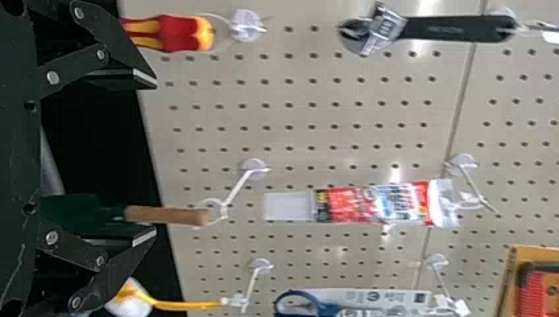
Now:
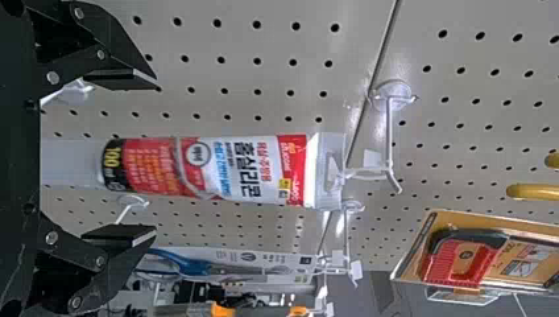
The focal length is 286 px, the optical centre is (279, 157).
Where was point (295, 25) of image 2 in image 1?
[400, 125]
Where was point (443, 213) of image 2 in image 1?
[522, 248]
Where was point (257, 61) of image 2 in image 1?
[375, 147]
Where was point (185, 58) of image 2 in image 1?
[331, 148]
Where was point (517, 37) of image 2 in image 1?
[531, 123]
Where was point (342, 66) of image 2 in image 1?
[427, 147]
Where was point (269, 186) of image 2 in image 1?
[413, 212]
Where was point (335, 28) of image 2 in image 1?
[422, 125]
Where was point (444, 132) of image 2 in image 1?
[501, 188]
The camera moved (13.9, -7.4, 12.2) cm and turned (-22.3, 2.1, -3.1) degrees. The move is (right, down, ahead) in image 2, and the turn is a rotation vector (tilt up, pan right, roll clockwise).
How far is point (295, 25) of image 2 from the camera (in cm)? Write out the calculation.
Same point in image 1: (400, 125)
Lens distortion: small
With the camera's turn undone = (400, 125) rotated by (22.3, -2.1, 3.1) degrees = (407, 10)
Disparity in x = 407 - 295 = 112 px
Pixels from centre = 407 - 279 = 128 px
Depth = (focal length * move right - pixels from centre * move ahead) / disparity = (286 * 13.9 - 128 * 12.2) / 112 = (3975.4 - 1561.6) / 112 = 2413.8 / 112 = 21.6 cm
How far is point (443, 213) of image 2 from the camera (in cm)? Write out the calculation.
Same point in image 1: (522, 248)
Lens distortion: small
With the camera's turn undone = (522, 248) rotated by (22.3, -2.1, 3.1) degrees = (491, 144)
Disparity in y = 144 - 213 = -69 px
Pixels from centre = 144 - 157 = -13 px
Depth = (focal length * move down - pixels from centre * move ahead) / disparity = (286 * (-7.4) - (-13) * 12.2) / (-69) = (-2116.4 - (-158.6)) / (-69) = -1957.8 / (-69) = 28.4 cm
